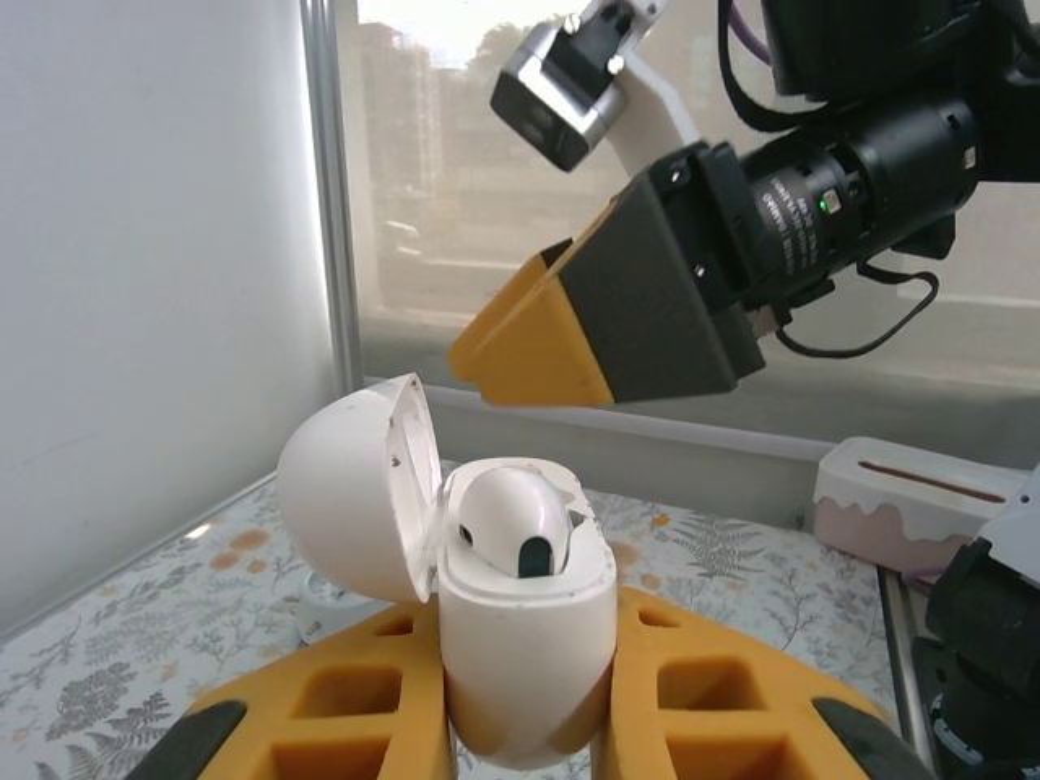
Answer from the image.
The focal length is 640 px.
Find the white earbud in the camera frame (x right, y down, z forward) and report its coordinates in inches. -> (0.0, 0.5, 2.7)
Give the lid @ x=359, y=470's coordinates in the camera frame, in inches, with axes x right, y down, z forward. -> (-0.6, 0.3, 2.7)
